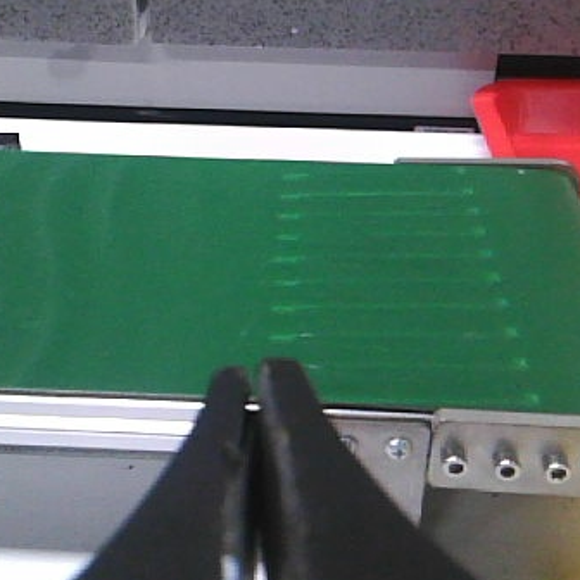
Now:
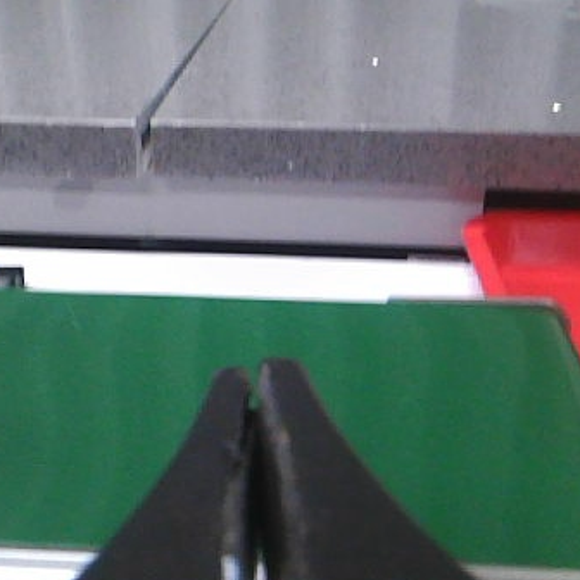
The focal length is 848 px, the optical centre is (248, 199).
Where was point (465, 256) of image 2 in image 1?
[474, 126]
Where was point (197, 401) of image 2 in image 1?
[200, 257]
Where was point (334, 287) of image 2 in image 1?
[338, 157]
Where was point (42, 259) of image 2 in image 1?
[38, 125]
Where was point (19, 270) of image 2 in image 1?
[15, 135]
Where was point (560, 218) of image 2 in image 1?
[573, 86]
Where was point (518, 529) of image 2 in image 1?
[527, 376]
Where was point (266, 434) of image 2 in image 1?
on the gripper
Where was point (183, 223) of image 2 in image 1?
[184, 93]
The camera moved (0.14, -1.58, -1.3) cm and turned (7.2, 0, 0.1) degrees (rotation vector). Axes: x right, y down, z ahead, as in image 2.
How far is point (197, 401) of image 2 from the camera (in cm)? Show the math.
Match in image 1: (200, 257)
Lens distortion: small
Without the rotation = (200, 257) rotated by (-7.2, 0, -0.1) degrees = (199, 366)
Disparity in y = 366 - 401 = -35 px
Pixels from centre = 366 - 199 = 167 px
Depth = (focal length * move down - pixels from centre * move ahead) / disparity = (848 * (-1.58) - 167 * (-1.3)) / (-35) = (-1339.84 - (-217.1)) / (-35) = -1122.74 / (-35) = 32.1 cm
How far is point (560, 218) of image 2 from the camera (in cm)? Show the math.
Match in image 1: (573, 86)
Lens distortion: small
Without the rotation = (573, 86) rotated by (-7.2, 0, -0.1) degrees = (570, 193)
Disparity in y = 193 - 218 = -25 px
Pixels from centre = 193 - 199 = -6 px
Depth = (focal length * move down - pixels from centre * move ahead) / disparity = (848 * (-1.58) - (-6) * (-1.3)) / (-25) = (-1339.84 - 7.8) / (-25) = -1347.64 / (-25) = 53.9 cm
